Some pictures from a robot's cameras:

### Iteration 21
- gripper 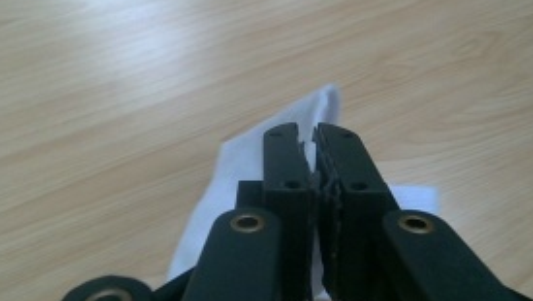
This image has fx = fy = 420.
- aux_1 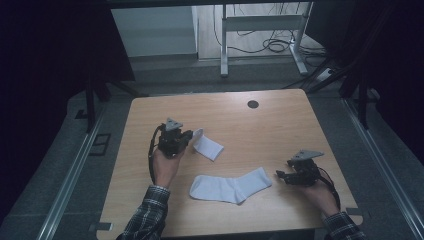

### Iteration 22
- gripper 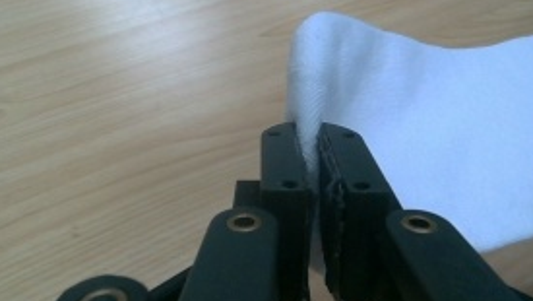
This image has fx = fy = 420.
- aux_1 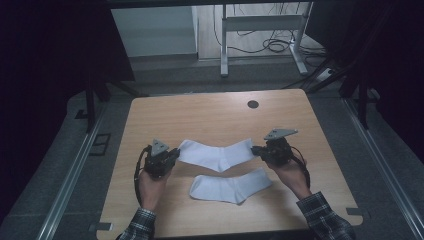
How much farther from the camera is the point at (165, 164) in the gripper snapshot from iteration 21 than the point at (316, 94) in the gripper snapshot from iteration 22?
11.9 centimetres
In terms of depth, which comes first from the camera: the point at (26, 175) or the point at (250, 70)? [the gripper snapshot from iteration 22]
the point at (26, 175)
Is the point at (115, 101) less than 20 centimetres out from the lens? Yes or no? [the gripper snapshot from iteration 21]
no
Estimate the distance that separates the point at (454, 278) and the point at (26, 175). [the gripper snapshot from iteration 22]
roughly 20.0 centimetres
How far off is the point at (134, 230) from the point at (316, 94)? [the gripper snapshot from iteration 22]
roughly 10.7 centimetres
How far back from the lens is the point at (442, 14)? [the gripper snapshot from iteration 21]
roughly 35.8 centimetres
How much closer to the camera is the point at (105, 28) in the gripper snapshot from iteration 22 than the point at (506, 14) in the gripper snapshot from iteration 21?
9.0 centimetres
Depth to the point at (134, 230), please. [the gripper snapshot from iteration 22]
roughly 18.4 centimetres
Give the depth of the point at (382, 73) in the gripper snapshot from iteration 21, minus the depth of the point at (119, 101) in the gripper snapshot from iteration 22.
7.2 centimetres
